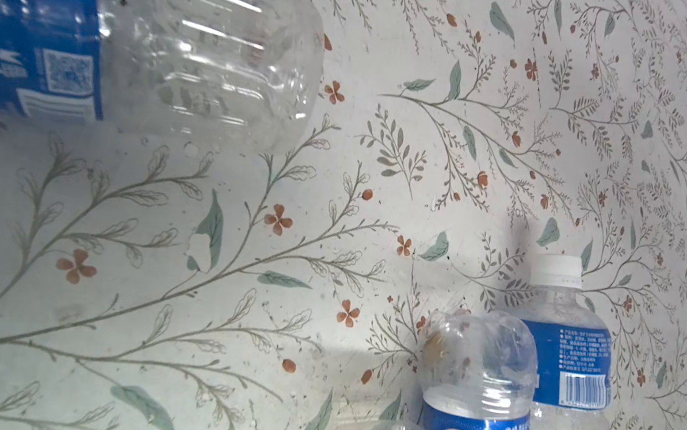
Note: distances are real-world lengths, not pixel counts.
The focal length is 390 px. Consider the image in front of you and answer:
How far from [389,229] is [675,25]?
0.48 meters

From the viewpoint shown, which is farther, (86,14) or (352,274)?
(352,274)

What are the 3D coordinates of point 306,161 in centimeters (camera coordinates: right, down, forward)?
(-1.9, -2.5, 20.2)

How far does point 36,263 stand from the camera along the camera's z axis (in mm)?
141

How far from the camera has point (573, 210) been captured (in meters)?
0.33

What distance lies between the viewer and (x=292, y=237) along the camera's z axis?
0.633 feet

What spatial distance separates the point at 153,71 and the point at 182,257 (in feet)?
0.24

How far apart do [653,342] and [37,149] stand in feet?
1.67

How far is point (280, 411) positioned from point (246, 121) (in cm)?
12.6

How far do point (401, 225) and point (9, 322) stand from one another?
0.598 ft

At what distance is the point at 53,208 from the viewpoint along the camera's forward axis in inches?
5.73

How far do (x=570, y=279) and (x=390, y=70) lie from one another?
0.545ft

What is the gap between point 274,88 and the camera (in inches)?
5.48

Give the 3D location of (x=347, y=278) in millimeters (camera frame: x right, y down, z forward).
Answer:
(2, 33, 207)

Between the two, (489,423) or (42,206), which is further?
(489,423)

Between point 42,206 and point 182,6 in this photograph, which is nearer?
point 182,6

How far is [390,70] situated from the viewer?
237 millimetres

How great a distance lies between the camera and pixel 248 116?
142mm

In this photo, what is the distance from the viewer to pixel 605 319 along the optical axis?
0.33m

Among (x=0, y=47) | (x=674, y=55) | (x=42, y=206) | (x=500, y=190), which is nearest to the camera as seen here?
(x=0, y=47)

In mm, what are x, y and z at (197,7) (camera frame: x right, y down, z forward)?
(-45, -59, 124)

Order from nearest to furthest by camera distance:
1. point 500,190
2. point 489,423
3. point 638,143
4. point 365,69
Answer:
point 489,423
point 365,69
point 500,190
point 638,143

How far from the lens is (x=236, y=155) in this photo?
0.602ft
